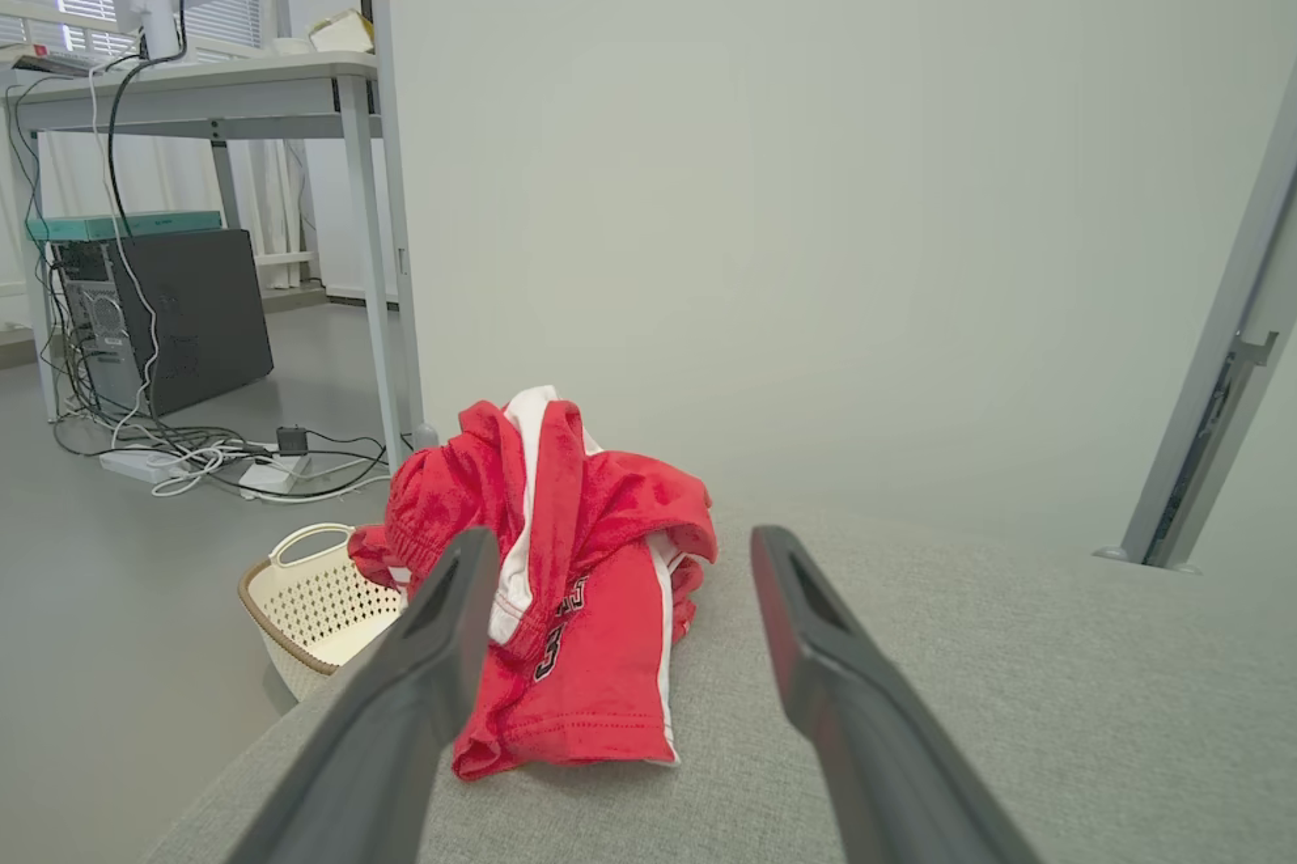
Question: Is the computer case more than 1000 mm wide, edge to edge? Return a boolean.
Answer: false

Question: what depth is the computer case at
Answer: approximately 1755 mm

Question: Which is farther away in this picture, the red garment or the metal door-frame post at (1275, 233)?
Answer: the metal door-frame post

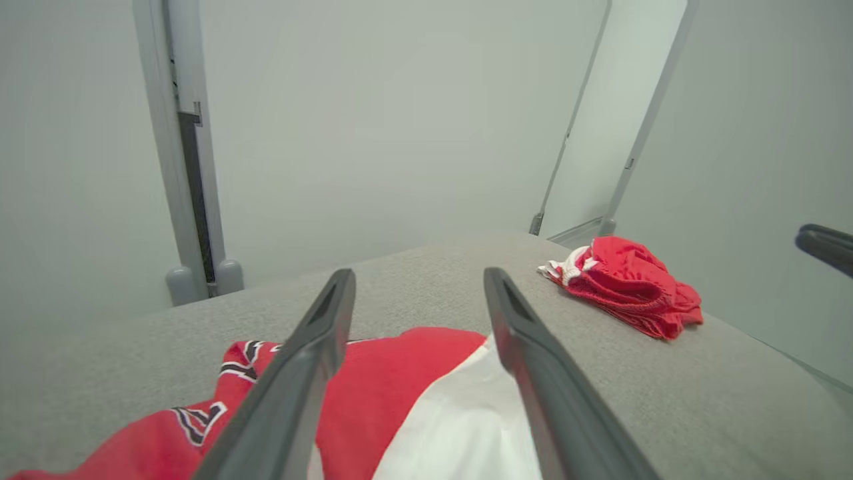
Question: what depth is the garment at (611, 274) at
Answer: approximately 362 mm

